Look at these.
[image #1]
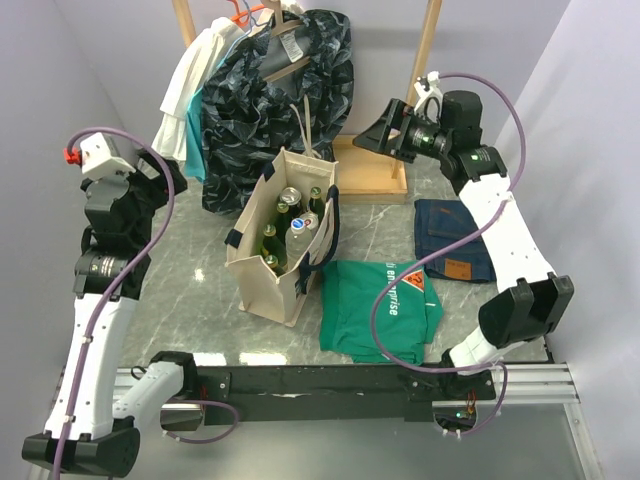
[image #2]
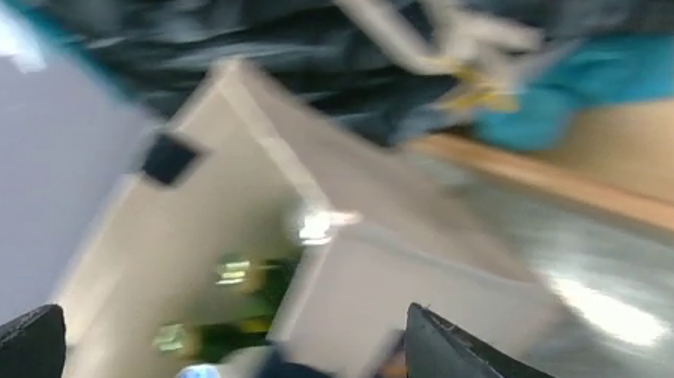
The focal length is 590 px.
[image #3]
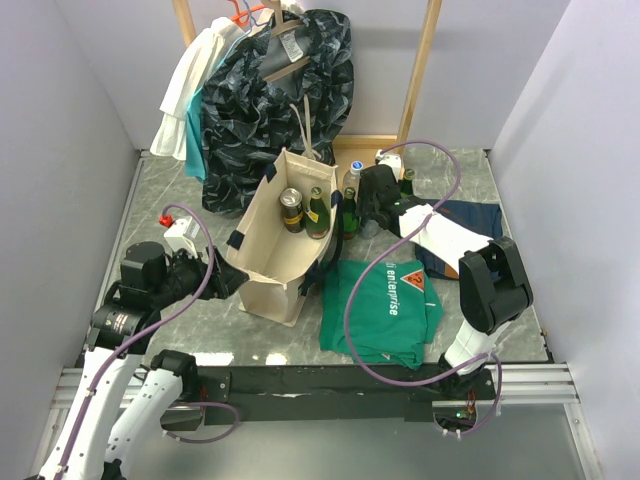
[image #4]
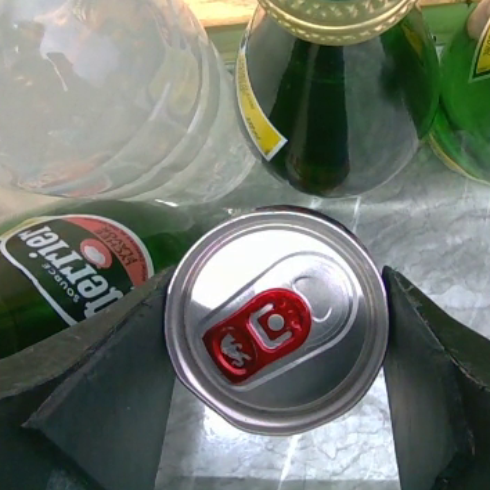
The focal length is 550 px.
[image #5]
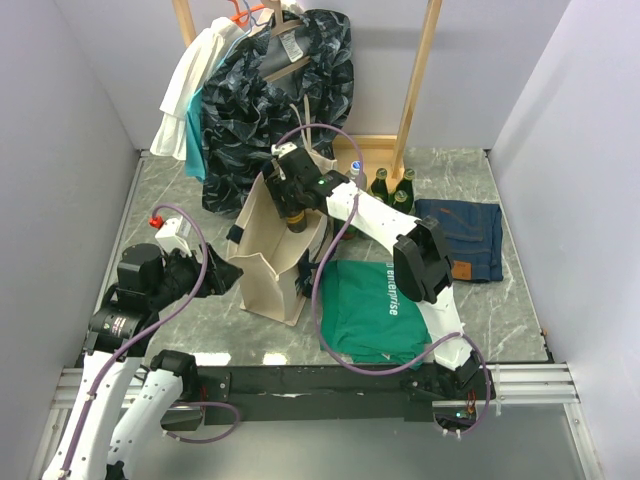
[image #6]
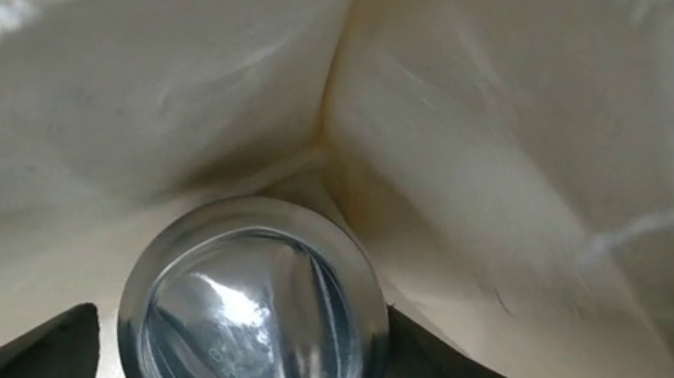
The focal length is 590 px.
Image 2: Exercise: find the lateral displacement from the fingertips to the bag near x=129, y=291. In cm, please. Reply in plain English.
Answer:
About 8.5 cm left.
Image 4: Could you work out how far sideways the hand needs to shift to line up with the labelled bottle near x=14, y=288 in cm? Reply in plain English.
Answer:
Close to 5.7 cm left.
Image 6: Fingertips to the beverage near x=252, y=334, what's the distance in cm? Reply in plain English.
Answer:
Something like 3.7 cm.
